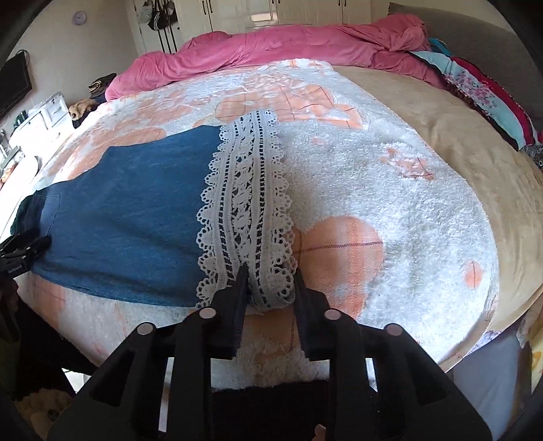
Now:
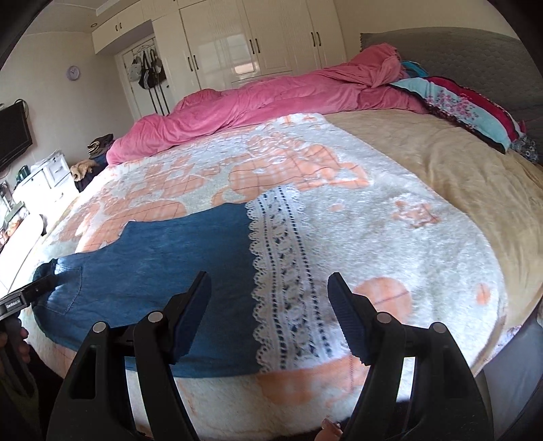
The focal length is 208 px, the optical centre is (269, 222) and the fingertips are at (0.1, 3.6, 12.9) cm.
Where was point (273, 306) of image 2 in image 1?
[221, 234]
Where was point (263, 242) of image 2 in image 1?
[224, 160]
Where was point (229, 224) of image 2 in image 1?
[200, 145]
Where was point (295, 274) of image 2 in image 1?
[246, 196]
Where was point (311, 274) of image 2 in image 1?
[265, 198]
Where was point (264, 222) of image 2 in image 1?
[233, 143]
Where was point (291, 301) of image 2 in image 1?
[240, 231]
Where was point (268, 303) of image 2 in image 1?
[214, 228]
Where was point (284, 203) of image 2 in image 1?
[258, 125]
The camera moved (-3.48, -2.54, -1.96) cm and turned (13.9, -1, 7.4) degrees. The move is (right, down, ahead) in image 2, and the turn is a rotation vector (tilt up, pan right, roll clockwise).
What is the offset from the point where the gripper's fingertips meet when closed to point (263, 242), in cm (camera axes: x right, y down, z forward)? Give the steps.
Same point in image 1: (224, 160)
Lens distortion: small
Without the rotation = (224, 160) rotated by (-13.9, 1, -7.4) degrees = (225, 218)
Shift in x = 225 - 263 = -38 px
Pixels from centre = 225 - 269 = -44 px
Depth = (focal length × move right - pixels from centre × move ahead) / shift = (208 × (-3.48) - (-44) × (-1.96)) / (-38) = (-723.84 - 86.24) / (-38) = -810.08 / (-38) = 21.3 cm
Right of the camera = (x - centre x) × depth / focal length = (263 - 269) × 21.3 / 208 = -0.6 cm
Down from the camera = (y - centre y) × depth / focal length = (242 - 222) × 21.3 / 208 = 2.0 cm
Offset = (right, down, depth) - fingertips = (-0.6, 2.0, 21.3) - (0.1, 3.6, 12.9) = (-0.7, -1.6, 8.4) cm
Between the fingers? no
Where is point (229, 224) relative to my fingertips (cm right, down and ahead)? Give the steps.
Same point in image 1: (200, 145)
Lens distortion: too large to triangulate
Depth by eye ≈ 25.4 cm
Right of the camera = (x - centre x) × depth / focal length = (229 - 269) × 25.4 / 208 = -4.9 cm
Down from the camera = (y - centre y) × depth / focal length = (224 - 222) × 25.4 / 208 = 0.2 cm
Offset = (right, down, depth) - fingertips = (-4.9, 0.2, 25.4) - (0.1, 3.6, 12.9) = (-5.0, -3.4, 12.5) cm
Between the fingers? no
